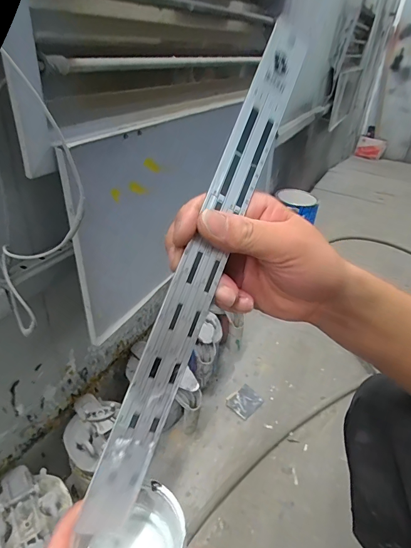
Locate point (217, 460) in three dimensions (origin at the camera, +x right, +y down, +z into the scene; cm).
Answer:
(2.1, 35.2, 68.0)

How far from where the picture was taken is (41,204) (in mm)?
401

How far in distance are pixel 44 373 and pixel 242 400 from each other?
439 mm

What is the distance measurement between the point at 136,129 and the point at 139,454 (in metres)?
0.343

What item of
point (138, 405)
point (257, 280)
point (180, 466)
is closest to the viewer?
point (138, 405)

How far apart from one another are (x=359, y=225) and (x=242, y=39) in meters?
1.084

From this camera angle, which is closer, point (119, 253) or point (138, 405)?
point (138, 405)

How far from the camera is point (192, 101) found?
0.539m

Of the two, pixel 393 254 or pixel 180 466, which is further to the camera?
pixel 393 254

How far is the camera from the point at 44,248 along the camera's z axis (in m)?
0.405

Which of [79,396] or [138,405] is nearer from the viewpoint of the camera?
[138,405]

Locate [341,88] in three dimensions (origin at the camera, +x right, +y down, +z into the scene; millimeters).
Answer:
(497, -681, 1320)

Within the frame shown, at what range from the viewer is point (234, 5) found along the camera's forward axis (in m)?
0.522

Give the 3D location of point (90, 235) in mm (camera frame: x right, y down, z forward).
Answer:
(-131, -44, 405)

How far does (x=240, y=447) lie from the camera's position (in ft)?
2.316

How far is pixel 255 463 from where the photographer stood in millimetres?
684

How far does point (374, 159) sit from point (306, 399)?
6.665 feet

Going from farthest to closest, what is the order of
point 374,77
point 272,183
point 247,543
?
point 374,77
point 272,183
point 247,543

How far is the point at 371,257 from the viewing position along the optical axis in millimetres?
1322

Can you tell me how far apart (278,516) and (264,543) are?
48mm

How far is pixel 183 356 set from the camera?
226 mm

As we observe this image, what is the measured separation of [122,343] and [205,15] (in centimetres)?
53.1

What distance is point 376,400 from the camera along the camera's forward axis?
0.389 m
